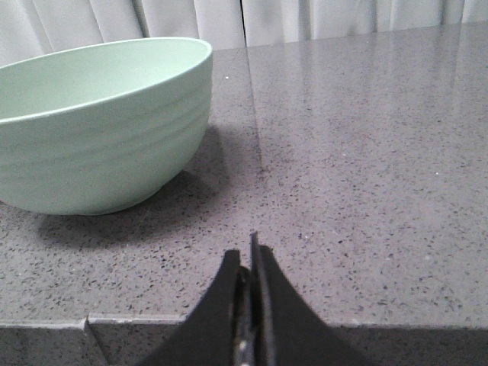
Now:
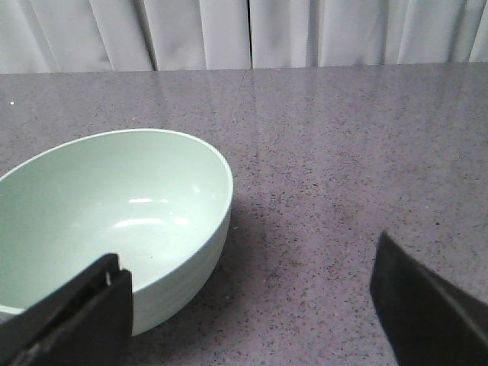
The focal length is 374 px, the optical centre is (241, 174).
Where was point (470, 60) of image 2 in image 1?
[463, 21]
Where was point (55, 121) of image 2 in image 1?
hidden
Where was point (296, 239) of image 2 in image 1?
[289, 145]
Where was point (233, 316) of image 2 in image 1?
[221, 200]
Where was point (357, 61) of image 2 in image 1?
[349, 32]
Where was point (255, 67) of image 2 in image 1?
[249, 45]
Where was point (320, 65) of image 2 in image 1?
[313, 38]
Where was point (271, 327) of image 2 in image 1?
[261, 205]
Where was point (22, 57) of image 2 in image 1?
[23, 53]
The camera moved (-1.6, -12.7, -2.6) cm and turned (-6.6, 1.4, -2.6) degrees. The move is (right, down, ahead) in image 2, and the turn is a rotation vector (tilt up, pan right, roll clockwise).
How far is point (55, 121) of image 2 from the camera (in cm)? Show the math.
In image 1: hidden, so can't triangulate
Depth ≈ 61.0 cm
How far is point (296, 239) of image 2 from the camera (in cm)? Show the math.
In image 1: (289, 145)
Lens distortion: small
Without the rotation = (289, 145) rotated by (6.6, -1.4, 2.6) degrees = (283, 103)
Shift in y = 103 - 239 = -136 px
Pixels from centre = 103 - 174 = -71 px
Depth = (focal length × move down - pixels from centre × move ahead) / shift = (374 × (-12.7) - (-71) × (-2.6)) / (-136) = (-4749.8 - 184.6) / (-136) = -4934.4 / (-136) = 36.3 cm
